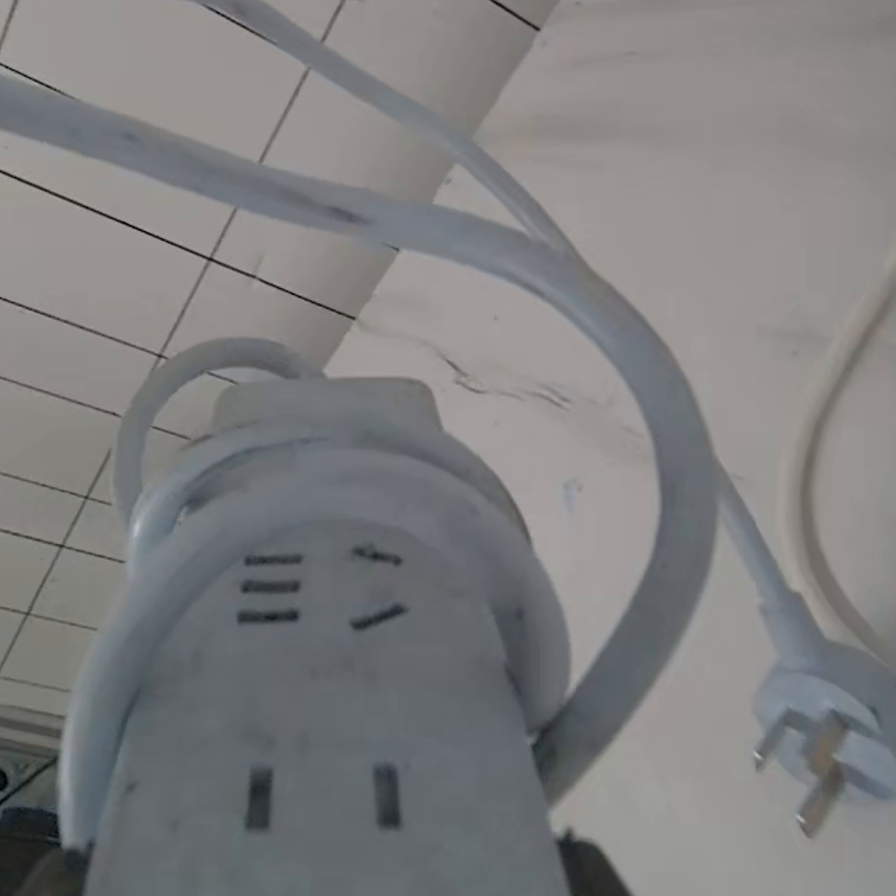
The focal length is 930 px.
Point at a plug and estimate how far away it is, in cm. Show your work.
Pixel: (842, 721)
Edge pixels: (753, 753), (876, 662)
Span in pixels = sqrt((876 - 753)**2 + (753 - 662)**2) = 153 px
Actual span ~ 4.0 cm
Distance = focal length * actual span / span in pixels = 930 * 4.0 / 153 = 24.3 cm
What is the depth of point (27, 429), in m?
0.69
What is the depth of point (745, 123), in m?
0.36
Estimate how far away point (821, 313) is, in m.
0.30
